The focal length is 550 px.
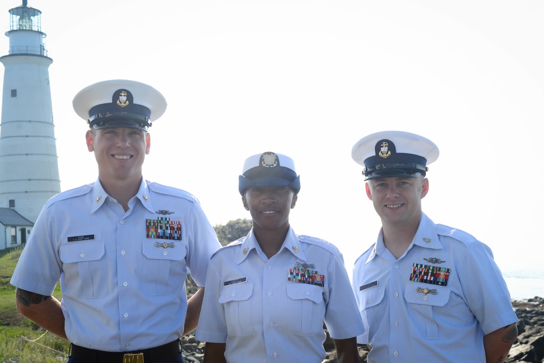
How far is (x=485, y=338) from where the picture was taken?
3.53 meters

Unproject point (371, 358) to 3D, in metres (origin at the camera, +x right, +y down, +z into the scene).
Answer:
(0.67, 1.19, 3.71)

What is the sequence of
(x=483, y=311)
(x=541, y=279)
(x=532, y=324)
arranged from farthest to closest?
(x=541, y=279), (x=532, y=324), (x=483, y=311)

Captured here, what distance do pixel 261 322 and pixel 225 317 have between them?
29 centimetres

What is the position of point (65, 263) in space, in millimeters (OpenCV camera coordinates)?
(-1441, 572, 3852)

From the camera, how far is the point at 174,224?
4.10 meters

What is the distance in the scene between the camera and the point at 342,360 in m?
3.50

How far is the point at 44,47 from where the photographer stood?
33.9 m

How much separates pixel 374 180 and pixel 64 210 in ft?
7.24

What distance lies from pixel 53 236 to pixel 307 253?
5.94 feet

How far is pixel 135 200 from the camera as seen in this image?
399cm

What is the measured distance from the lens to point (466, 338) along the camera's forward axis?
11.4 feet

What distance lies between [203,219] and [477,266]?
6.63 ft

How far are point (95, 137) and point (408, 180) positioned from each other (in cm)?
224

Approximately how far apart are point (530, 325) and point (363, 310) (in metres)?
7.21

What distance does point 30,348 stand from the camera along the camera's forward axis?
26.8ft

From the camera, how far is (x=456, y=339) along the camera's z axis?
3.44 m

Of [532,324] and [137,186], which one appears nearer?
[137,186]

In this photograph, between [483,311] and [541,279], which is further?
[541,279]

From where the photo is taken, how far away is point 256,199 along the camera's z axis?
3.56 meters

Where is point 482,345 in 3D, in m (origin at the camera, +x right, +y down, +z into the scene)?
(1.34, 1.05, 3.53)

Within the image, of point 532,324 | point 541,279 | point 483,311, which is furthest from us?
point 541,279

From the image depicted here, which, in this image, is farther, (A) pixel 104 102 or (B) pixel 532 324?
(B) pixel 532 324
